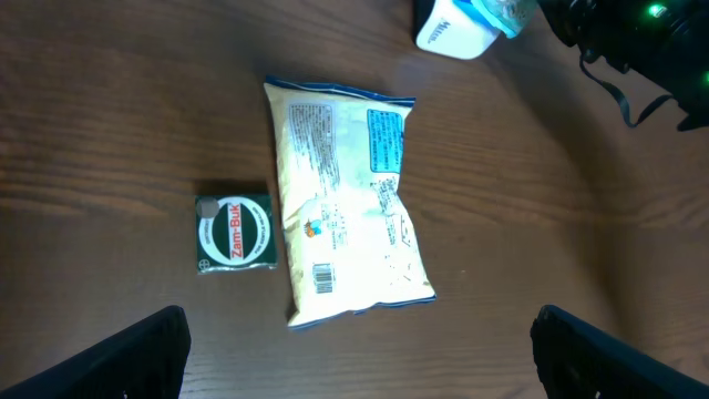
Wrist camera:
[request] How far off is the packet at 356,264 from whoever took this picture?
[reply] Roughly 30.3 cm
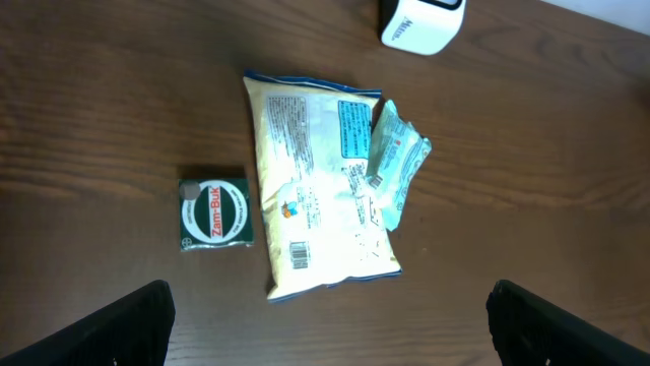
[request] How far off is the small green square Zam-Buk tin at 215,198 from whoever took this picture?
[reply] Roughly 29.4 cm
